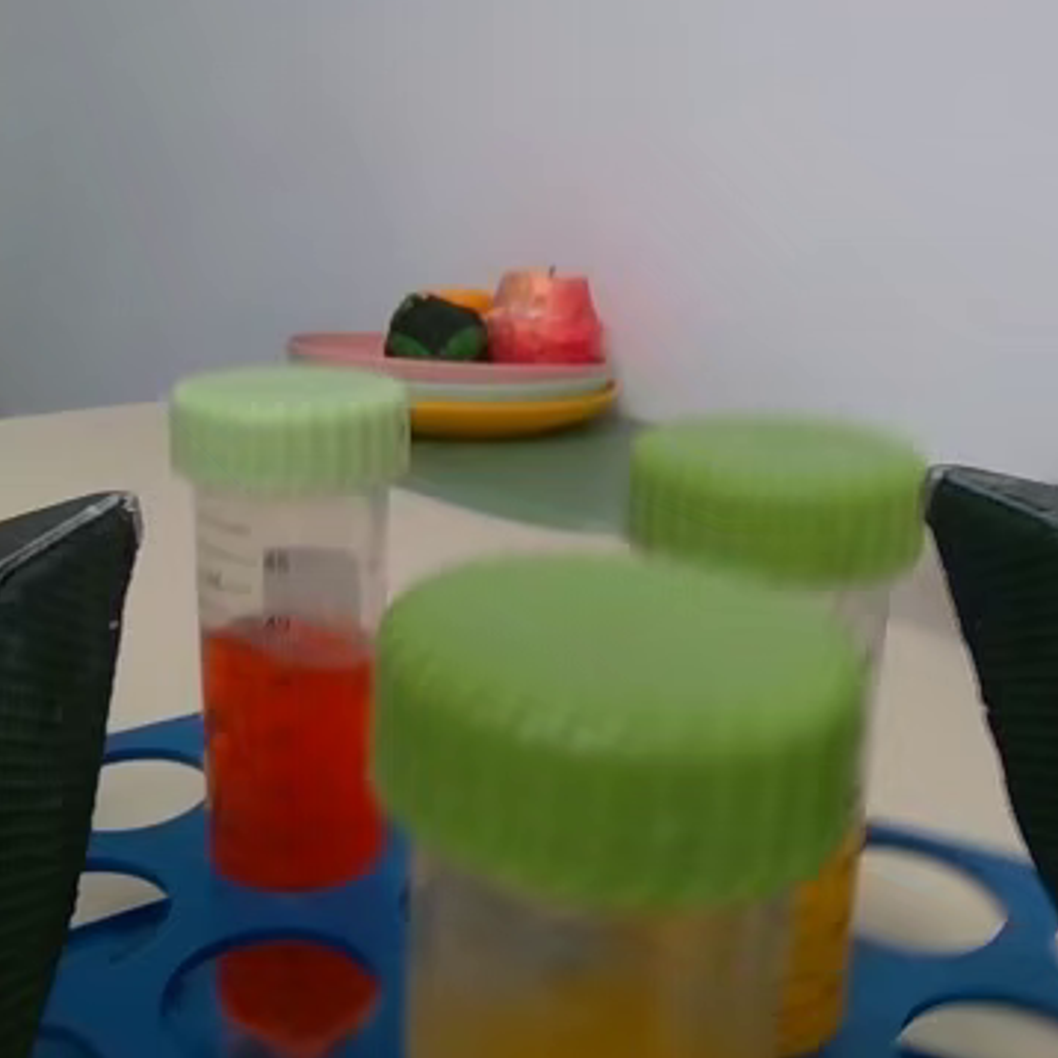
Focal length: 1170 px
Looking at the picture, what's the actual width of the green cap located at 613,731? A rough figure will do. Answer in a sentence.
Answer: My estimate is 29 millimeters.
Estimate the camera's range to the green cap located at 613,731. A rough figure will do. Tell me briefly.
Answer: 65 millimeters or so.
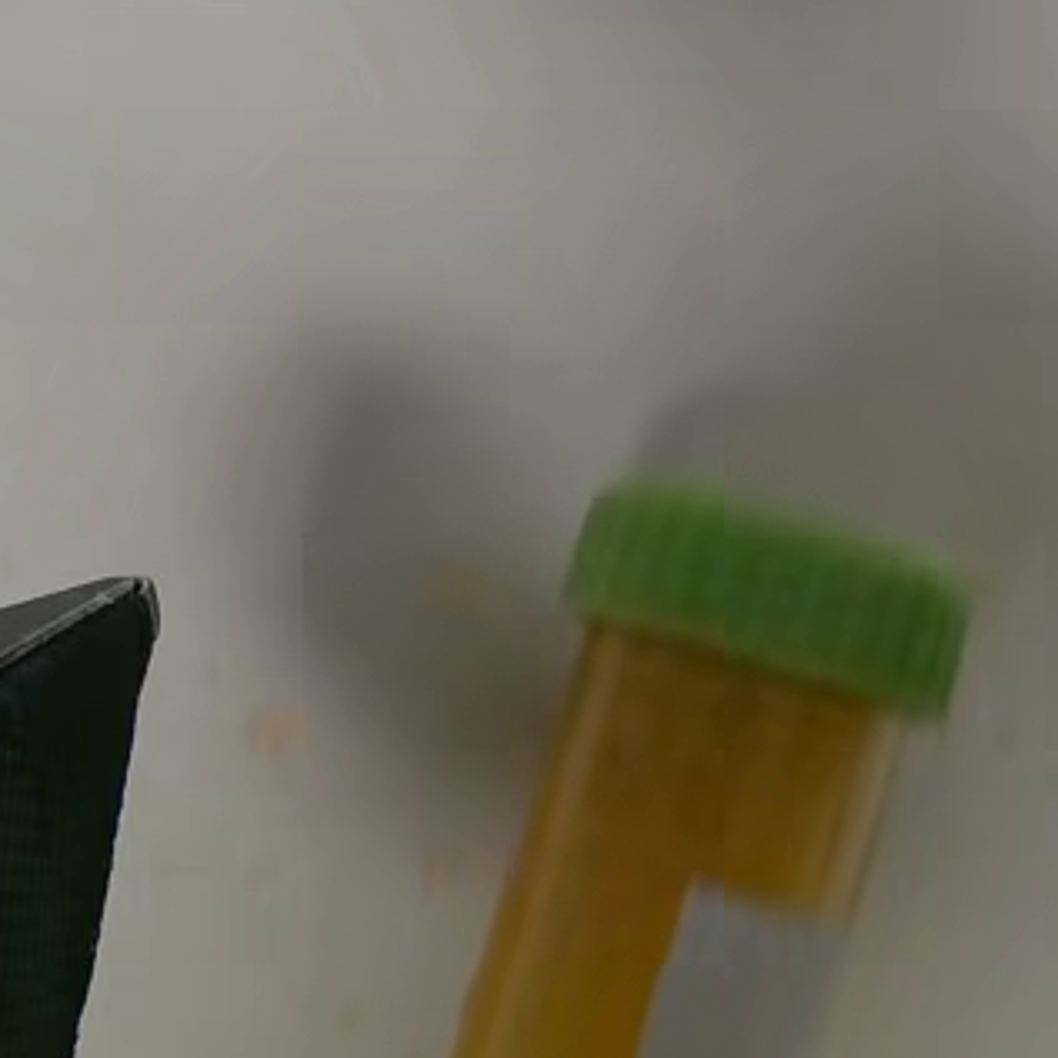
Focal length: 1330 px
Estimate the camera's range to the green cap located at 812,602. A rough figure will do. Tell me briefly.
Answer: 108 millimeters or so.
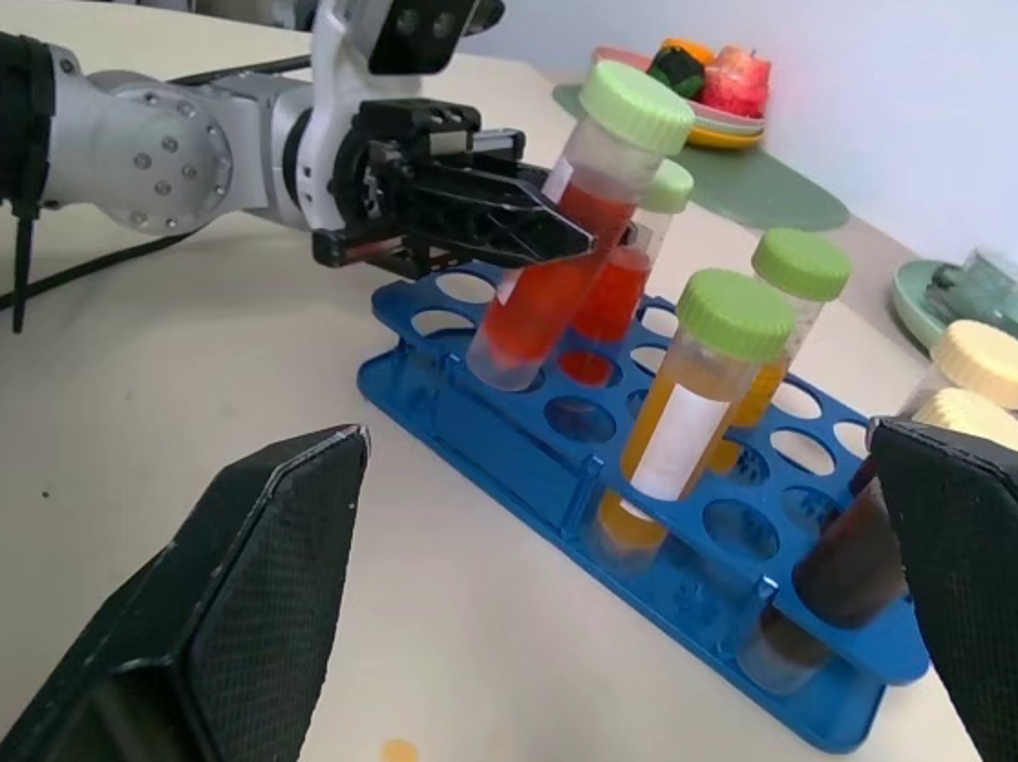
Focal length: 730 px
Estimate the camera's range to the green cap located at 730,311. A rough figure will do. Tell me briefly.
Answer: 203 millimeters or so.
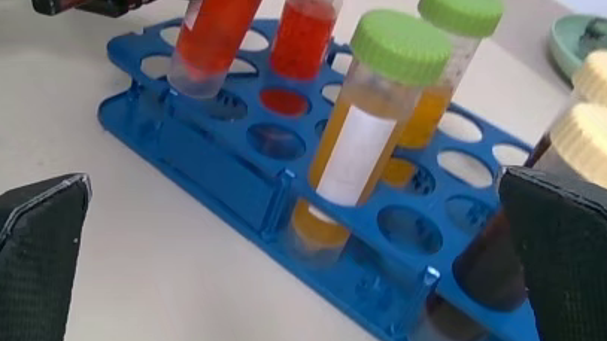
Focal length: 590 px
Estimate the camera's range to the green cap located at 398,43. A rough figure will do. Tell me briefly.
Answer: 197 millimeters or so.
